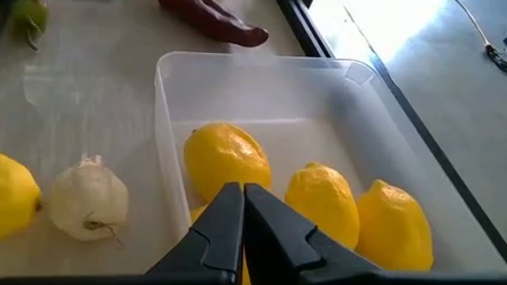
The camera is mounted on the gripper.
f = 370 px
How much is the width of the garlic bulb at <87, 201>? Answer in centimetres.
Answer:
roughly 4.1 cm
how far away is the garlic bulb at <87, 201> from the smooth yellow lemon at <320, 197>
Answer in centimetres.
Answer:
Just about 14.6 cm.
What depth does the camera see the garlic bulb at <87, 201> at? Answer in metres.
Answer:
Roughly 0.209 m from the viewpoint.
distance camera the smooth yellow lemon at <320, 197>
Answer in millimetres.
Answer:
It's 240 mm away.
